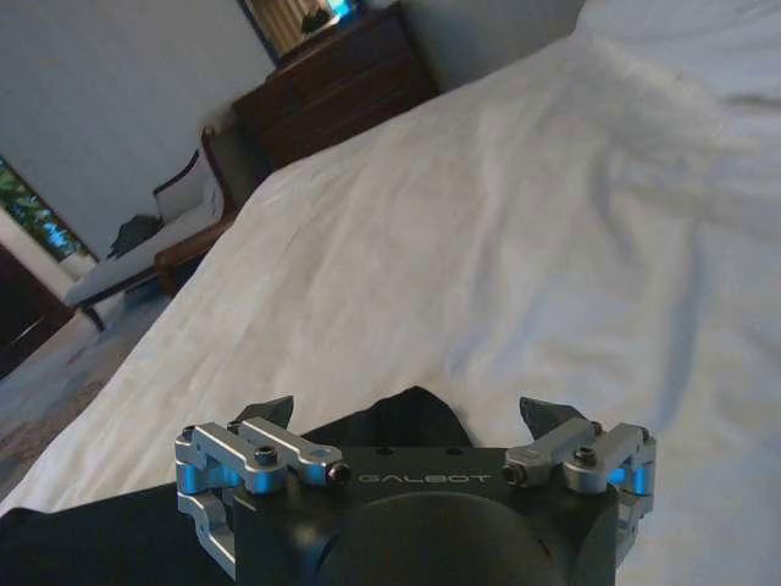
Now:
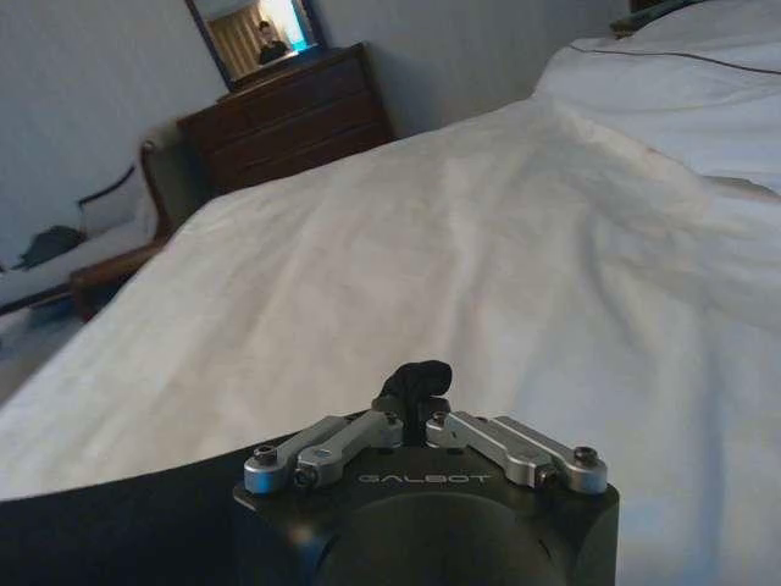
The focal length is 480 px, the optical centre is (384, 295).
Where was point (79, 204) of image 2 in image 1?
[154, 193]
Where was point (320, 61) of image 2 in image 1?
[361, 25]
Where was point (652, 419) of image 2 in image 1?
[636, 319]
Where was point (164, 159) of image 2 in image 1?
[223, 142]
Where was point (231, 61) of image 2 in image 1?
[276, 36]
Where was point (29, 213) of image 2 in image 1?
[114, 205]
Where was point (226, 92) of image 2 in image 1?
[274, 68]
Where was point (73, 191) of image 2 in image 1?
[148, 181]
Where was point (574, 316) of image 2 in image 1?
[581, 242]
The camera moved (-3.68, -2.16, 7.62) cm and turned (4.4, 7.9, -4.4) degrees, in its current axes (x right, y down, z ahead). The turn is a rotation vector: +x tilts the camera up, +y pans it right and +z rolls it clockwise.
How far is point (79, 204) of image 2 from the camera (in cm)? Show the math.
Match in image 1: (154, 193)
Lens distortion: small
Corrected for the turn = (154, 193) rotated by (-4.4, -7.9, 4.4) degrees = (79, 204)
Parallax in x = 79 - 79 = 0 px, too small to triangulate
Estimated depth: about 346.7 cm
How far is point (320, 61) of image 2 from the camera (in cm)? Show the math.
Match in image 1: (361, 25)
Lens distortion: small
Corrected for the turn = (361, 25) rotated by (-4.4, -7.9, 4.4) degrees = (315, 65)
Parallax in x = 315 - 320 = -5 px, too small to triangulate
Estimated depth: about 259.0 cm
